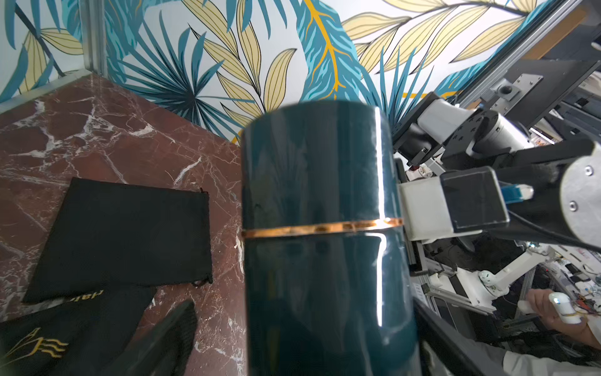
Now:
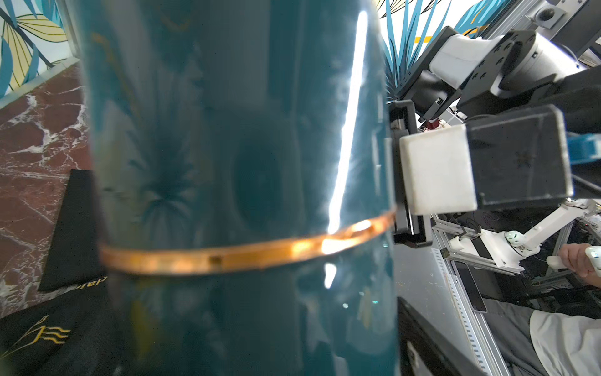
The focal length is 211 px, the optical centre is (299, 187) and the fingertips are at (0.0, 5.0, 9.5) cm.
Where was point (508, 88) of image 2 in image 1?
[479, 152]
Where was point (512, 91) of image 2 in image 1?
[482, 154]
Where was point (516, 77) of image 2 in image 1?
[485, 144]
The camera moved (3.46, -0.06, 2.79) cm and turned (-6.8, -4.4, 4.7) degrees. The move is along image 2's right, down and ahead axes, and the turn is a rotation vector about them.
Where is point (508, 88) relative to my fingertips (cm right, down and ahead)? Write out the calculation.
Match in image 1: (479, 152)
Lens distortion: small, but non-square pixels can throw off triangulation
Depth by eye: about 18.0 cm
Right of the camera: about 17.8 cm
Down from the camera: about -7.9 cm
Offset = (right, down, depth) - fingertips = (17.8, -7.9, 18.0) - (0.0, 5.0, 9.5) = (17.8, -12.9, 8.5) cm
Would closing now pinch that exact spot? no
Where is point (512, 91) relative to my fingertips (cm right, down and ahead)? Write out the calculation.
Match in image 1: (482, 154)
Lens distortion: small, but non-square pixels can throw off triangulation
Depth by eye: about 17.8 cm
Right of the camera: about 18.0 cm
Down from the camera: about -7.6 cm
Offset = (right, down, depth) - fingertips = (18.0, -7.6, 17.8) - (0.0, 5.0, 9.5) = (18.0, -12.6, 8.3) cm
Would closing now pinch that exact spot? no
